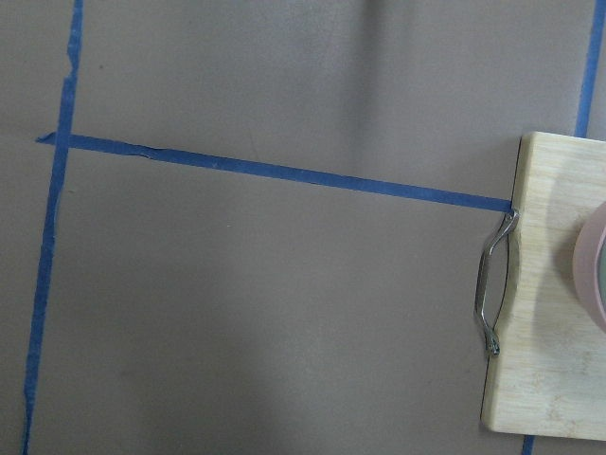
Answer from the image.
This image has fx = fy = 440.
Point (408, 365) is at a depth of 13.9 in.
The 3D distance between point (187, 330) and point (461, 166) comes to 9.9 in.
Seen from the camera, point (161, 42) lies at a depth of 12.9 in.
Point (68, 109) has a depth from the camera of 12.8 in.
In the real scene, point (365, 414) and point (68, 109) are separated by 13.0 in, point to point.
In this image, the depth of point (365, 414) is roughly 13.9 in.
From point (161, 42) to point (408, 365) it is 12.4 in.
